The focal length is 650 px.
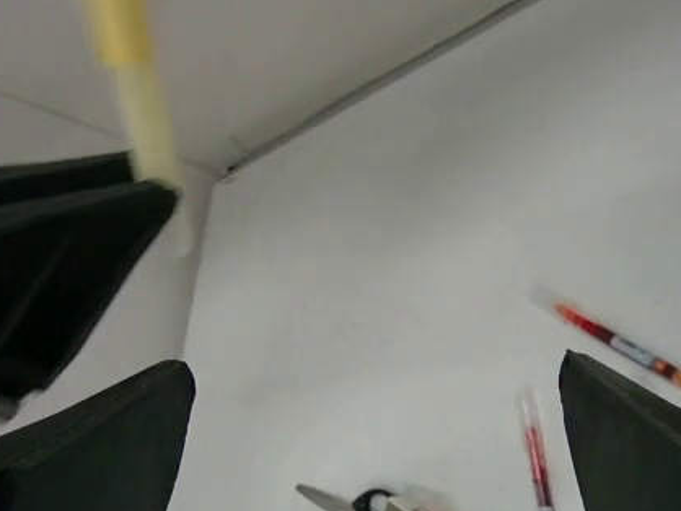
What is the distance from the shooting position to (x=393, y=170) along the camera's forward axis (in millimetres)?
666

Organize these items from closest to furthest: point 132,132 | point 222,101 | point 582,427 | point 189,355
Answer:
1. point 582,427
2. point 132,132
3. point 222,101
4. point 189,355

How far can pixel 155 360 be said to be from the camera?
3.149 feet

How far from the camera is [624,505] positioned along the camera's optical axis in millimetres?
103

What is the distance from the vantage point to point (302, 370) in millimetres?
693

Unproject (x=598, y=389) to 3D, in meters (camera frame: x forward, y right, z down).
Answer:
(0.117, 0.049, 0.025)

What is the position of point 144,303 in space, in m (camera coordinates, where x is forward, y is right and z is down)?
(0.970, -0.287, 0.071)

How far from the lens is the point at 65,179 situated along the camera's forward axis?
252 millimetres

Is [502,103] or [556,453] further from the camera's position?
[502,103]

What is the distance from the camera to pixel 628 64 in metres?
0.47

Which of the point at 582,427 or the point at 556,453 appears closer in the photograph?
the point at 582,427

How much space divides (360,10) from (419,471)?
449 millimetres

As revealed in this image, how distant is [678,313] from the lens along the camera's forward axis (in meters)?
0.38

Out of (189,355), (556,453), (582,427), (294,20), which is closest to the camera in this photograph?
(582,427)

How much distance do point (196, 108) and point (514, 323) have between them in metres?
0.57

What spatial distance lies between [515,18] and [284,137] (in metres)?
0.40

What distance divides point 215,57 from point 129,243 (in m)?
0.57

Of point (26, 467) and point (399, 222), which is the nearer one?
point (26, 467)

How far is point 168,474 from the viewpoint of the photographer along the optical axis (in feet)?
0.45

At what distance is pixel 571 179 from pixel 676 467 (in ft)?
1.41

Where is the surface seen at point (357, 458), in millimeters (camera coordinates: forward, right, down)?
(580, 16, 185)

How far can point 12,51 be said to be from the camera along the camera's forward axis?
2.639 ft

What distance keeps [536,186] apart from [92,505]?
459 millimetres
